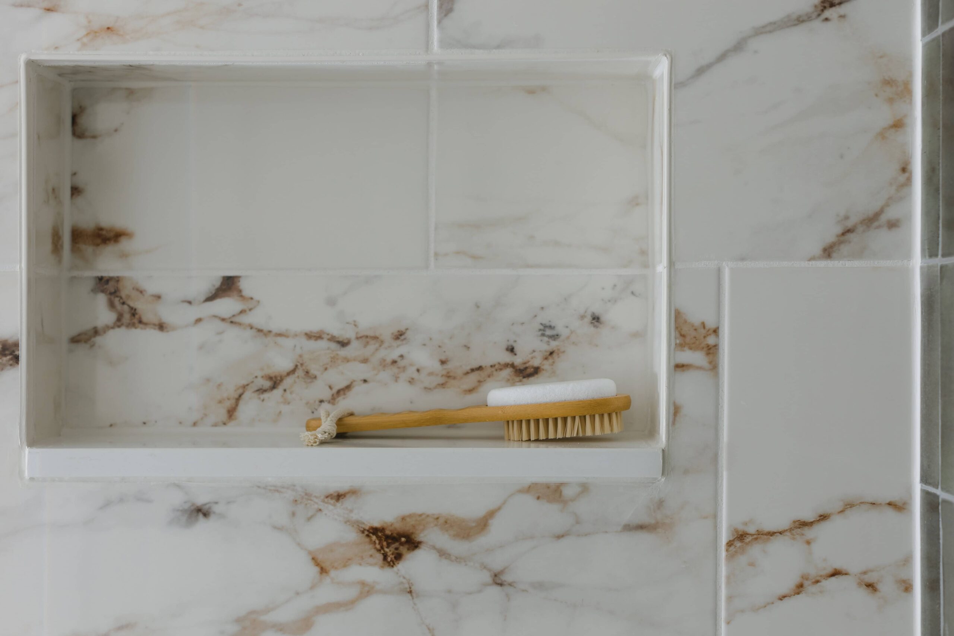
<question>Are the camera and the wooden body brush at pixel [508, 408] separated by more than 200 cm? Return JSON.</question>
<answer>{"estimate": false}</answer>
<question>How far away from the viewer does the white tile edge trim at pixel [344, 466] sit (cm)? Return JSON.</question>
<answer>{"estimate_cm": 67.1}</answer>
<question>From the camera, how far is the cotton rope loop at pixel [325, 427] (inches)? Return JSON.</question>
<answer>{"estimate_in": 27.2}</answer>
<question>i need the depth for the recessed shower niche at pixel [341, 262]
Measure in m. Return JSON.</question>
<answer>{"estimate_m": 0.737}</answer>
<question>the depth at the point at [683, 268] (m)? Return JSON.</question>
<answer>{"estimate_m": 0.681}</answer>
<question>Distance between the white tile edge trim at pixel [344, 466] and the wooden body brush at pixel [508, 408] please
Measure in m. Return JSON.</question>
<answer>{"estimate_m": 0.133}</answer>
